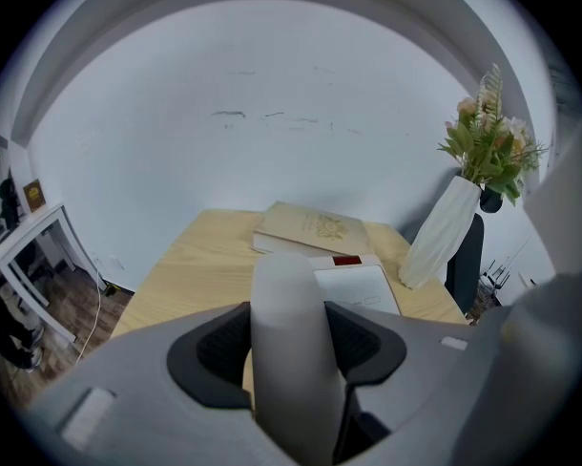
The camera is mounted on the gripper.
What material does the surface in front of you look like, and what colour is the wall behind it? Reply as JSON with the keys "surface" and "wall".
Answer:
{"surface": "light wood", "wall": "white"}
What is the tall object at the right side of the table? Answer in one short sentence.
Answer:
It is a white vase holding flowers and green leaves.
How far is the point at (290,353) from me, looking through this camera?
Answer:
7.5 centimeters.
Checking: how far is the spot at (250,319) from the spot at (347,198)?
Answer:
40.0 centimeters.
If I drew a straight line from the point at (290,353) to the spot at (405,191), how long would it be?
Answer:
53.0 centimeters.
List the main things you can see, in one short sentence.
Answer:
I can see a wooden table with a large cream box or book, a white flat object and a white vase of flowers on it, plus a white side table to the left.
